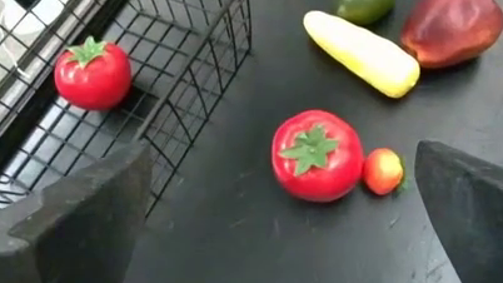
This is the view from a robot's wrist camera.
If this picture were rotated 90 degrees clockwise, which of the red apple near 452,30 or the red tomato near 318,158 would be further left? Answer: The red tomato.
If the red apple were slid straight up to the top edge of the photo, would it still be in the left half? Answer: No.
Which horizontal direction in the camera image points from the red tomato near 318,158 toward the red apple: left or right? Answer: Right.
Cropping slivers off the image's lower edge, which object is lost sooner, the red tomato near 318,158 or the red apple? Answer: The red tomato.
